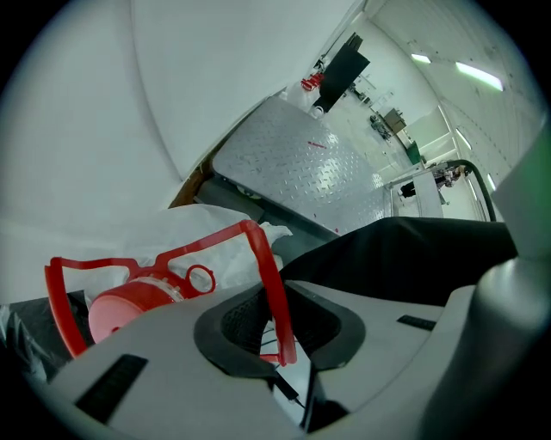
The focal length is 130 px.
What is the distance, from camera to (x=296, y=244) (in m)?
0.645

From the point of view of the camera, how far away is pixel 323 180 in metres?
0.550

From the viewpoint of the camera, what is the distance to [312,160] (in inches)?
21.80

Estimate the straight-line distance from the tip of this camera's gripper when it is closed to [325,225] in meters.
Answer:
0.446

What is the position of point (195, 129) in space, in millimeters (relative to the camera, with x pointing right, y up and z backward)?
(-224, 259, -295)

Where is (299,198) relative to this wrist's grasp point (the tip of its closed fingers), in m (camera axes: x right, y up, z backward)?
(0.087, 0.136, -0.379)

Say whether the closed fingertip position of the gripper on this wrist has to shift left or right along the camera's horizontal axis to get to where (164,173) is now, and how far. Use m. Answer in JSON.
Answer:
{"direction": "left", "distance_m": 0.299}

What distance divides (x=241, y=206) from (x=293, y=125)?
0.484 meters

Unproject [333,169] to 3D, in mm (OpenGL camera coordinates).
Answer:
(294, 249, -592)

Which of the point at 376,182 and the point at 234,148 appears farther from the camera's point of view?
the point at 376,182

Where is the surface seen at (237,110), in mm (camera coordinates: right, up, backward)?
(-152, 448, -430)

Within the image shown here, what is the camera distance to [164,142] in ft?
0.722

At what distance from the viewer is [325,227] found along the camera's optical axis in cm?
50.5

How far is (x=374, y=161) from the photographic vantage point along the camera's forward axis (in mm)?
1907

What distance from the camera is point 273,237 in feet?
1.163

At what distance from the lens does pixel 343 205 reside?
0.564m

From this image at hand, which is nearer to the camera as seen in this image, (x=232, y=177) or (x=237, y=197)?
(x=232, y=177)

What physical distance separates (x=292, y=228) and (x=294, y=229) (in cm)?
1.7

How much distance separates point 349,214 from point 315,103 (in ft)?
6.826

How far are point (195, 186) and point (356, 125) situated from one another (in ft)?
10.357

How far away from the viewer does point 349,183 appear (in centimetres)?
61.9

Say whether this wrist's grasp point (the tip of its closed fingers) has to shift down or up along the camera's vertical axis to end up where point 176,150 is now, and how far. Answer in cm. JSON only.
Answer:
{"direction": "up", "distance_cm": 23.6}

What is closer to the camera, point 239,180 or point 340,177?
point 239,180

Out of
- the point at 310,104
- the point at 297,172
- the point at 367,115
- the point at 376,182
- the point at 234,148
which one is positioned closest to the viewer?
the point at 234,148

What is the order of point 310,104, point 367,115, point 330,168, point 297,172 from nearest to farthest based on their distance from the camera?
point 297,172, point 330,168, point 310,104, point 367,115

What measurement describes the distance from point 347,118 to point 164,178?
312.1cm

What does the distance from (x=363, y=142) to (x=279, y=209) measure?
100.04 inches
